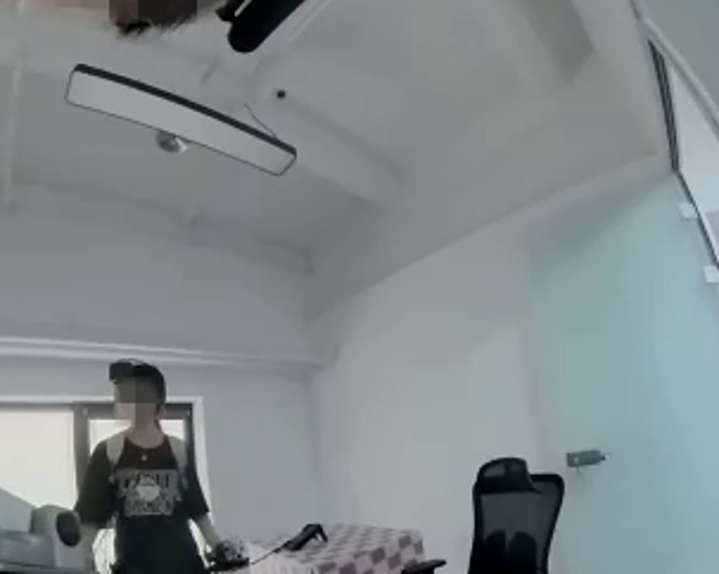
**Question:** In the actual world, pixel [290, 354] is how far from pixel [226, 421]?
**Answer:** ~0.8 m

**Question:** What depth would a depth sensor at the camera report for pixel [556, 264]?
**Answer:** ~1.9 m

**Question:** At what distance from the camera does pixel [378, 413] appear?
**Answer:** ~2.6 m

